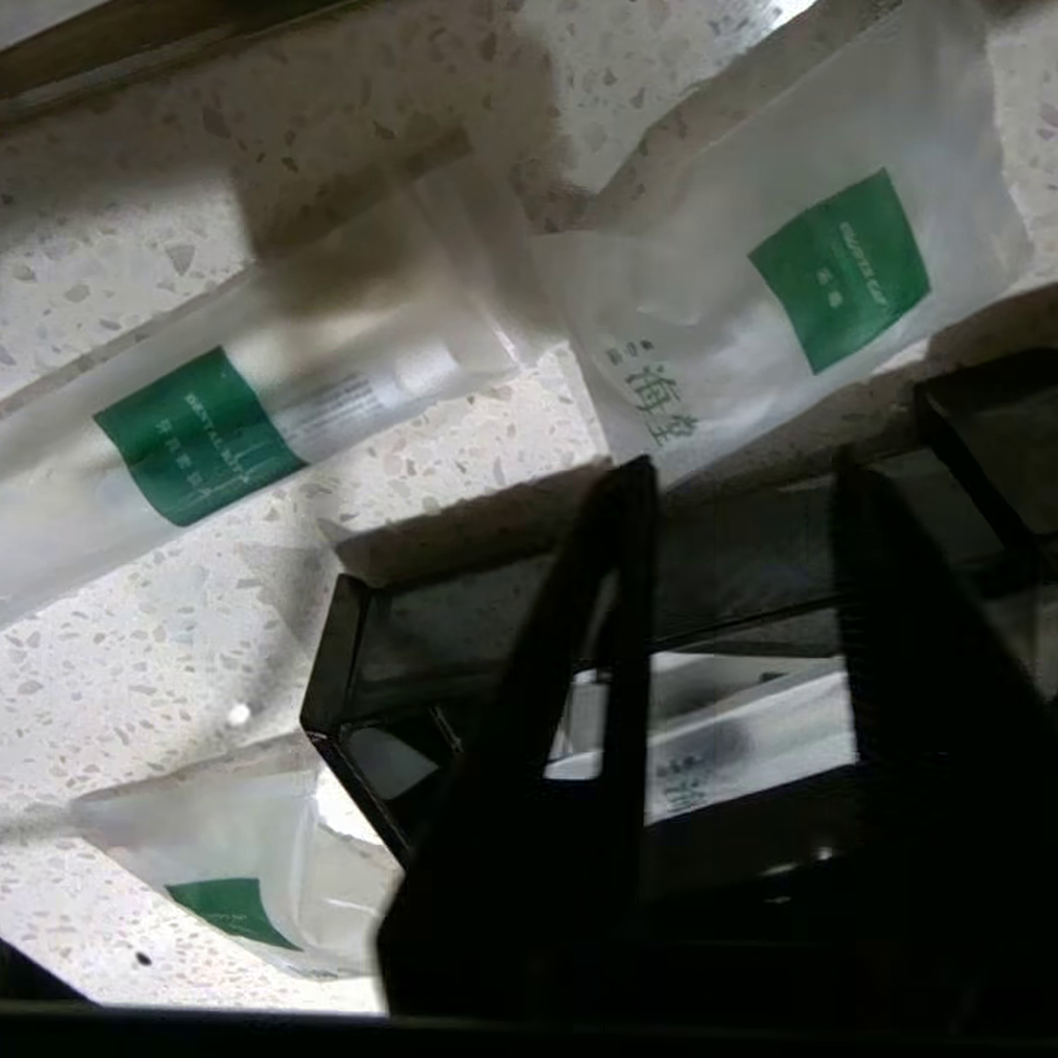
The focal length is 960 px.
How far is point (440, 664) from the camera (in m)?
0.186
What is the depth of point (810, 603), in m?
0.178
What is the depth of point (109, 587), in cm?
20.5
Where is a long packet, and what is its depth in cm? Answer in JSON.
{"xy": [197, 432], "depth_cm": 17.3}
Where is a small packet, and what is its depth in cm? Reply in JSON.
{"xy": [813, 278], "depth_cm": 16.9}
